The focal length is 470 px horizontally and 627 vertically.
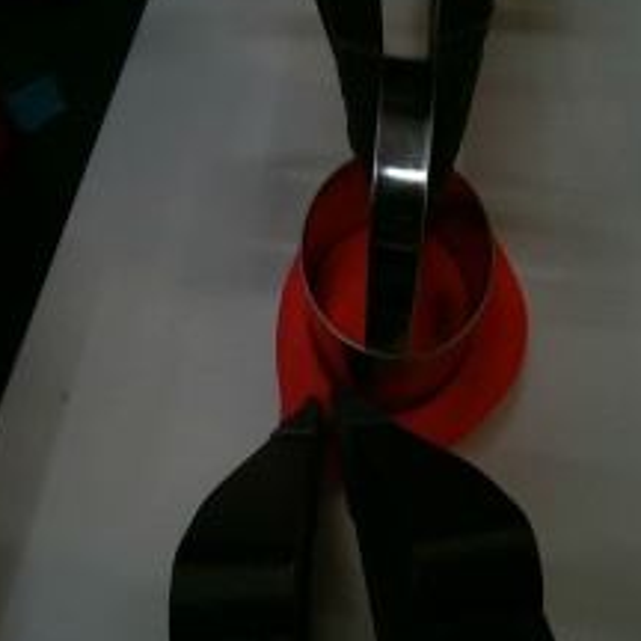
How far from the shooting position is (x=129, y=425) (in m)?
0.153

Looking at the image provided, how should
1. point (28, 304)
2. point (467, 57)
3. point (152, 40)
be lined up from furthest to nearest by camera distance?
point (152, 40) > point (28, 304) > point (467, 57)

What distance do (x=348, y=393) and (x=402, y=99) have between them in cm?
6.4

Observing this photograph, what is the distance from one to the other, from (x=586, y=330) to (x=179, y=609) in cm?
15.6

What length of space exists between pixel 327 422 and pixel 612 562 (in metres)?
0.091

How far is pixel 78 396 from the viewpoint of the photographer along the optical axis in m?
0.158

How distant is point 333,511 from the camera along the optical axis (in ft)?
0.464

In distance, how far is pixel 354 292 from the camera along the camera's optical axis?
0.520 feet

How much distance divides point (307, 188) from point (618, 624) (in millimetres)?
153

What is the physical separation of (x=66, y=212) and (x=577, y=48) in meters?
0.239

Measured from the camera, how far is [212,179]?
0.194 meters

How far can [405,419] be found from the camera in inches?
5.68

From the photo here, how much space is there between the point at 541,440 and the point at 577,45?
158mm

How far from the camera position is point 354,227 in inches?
6.59

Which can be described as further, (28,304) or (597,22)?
(597,22)

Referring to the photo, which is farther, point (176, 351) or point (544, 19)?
point (544, 19)

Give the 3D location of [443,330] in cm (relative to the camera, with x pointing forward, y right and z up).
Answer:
(15.4, 4.1, -0.3)

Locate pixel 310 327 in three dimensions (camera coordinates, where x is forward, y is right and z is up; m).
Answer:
(0.154, -0.003, -0.002)

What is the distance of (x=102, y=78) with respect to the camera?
0.218 metres

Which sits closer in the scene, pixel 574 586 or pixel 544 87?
pixel 574 586

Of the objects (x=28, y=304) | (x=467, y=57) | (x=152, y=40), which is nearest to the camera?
(x=467, y=57)

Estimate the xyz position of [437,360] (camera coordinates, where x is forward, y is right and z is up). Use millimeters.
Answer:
(133, 34, -9)

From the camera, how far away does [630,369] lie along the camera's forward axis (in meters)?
0.160
